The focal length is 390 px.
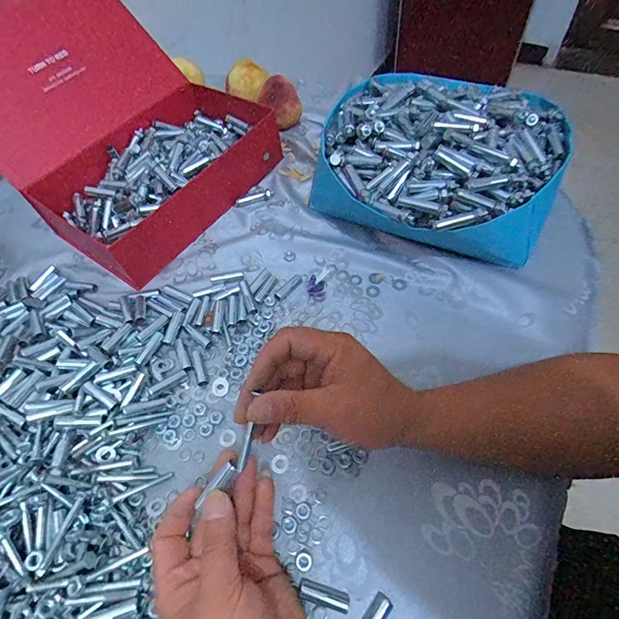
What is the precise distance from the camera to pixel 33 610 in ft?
0.943

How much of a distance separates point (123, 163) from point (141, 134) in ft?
0.204

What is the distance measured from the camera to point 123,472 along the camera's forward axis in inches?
13.97

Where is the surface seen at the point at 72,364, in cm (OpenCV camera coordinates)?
(-24.5, 5.7, 39.9)

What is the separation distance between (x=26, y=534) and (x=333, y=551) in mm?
248

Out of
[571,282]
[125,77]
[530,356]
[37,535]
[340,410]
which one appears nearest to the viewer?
[340,410]

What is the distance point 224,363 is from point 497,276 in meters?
0.324

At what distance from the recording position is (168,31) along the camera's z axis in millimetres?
1084

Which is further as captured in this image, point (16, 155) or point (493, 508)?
point (16, 155)

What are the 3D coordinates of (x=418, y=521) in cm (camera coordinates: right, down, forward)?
(9.2, 17.9, 32.6)

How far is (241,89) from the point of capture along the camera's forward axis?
2.052 ft

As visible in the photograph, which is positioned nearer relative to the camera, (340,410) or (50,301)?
(340,410)

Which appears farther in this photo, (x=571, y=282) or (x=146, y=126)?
(x=146, y=126)

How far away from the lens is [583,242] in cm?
49.0

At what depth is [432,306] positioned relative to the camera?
17.30 inches

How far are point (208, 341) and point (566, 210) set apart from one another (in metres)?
0.468

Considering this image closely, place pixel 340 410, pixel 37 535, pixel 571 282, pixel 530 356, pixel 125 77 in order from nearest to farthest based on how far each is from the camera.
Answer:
pixel 340 410 → pixel 37 535 → pixel 530 356 → pixel 571 282 → pixel 125 77

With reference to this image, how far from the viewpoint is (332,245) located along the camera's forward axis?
49.5 centimetres

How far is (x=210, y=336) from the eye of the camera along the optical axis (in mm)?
429

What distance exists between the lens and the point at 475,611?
29.0 cm

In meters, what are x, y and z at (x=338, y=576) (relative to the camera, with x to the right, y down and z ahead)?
(0.023, 0.212, 0.307)

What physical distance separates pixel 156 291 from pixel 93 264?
119 mm

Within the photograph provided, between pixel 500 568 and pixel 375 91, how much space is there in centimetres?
54.9
